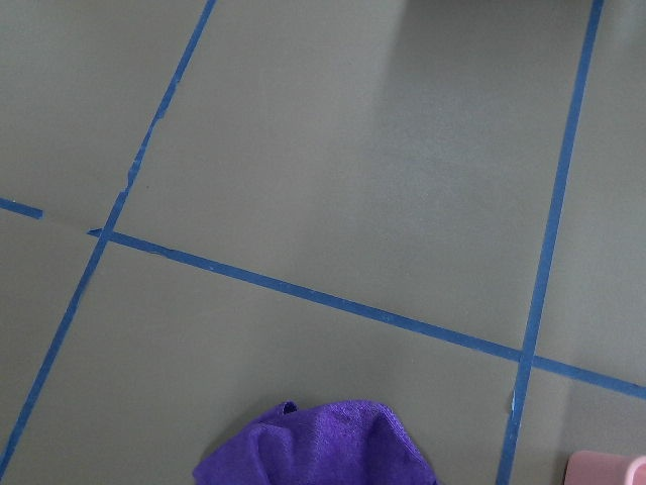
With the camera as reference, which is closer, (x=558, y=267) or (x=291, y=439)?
(x=291, y=439)

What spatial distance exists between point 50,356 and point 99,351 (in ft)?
0.15

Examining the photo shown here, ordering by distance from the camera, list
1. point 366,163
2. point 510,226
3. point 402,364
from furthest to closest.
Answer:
point 366,163
point 510,226
point 402,364

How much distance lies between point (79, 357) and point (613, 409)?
45.9 cm

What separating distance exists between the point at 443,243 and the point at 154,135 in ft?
1.01

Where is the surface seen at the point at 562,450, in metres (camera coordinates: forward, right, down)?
(0.373, 0.191, 0.168)

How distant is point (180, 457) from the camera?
393mm

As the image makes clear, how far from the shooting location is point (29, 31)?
52.7cm

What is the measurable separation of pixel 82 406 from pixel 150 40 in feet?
1.24

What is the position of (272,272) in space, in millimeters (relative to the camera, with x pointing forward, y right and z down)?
(430, -48, 29)

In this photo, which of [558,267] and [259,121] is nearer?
[558,267]

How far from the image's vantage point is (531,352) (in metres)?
0.40

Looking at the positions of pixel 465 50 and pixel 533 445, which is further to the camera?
pixel 465 50

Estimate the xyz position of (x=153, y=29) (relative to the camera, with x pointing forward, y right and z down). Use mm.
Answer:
(515, -188, -233)

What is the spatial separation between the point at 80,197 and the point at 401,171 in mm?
318

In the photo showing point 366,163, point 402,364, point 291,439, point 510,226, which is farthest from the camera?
point 366,163

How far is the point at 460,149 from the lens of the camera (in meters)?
0.45

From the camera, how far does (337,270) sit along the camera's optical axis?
426mm

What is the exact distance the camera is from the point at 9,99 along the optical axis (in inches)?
19.79

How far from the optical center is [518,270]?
1.361 feet

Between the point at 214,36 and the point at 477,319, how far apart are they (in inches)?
15.66

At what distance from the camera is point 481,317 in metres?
0.41

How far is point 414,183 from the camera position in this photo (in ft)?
1.46
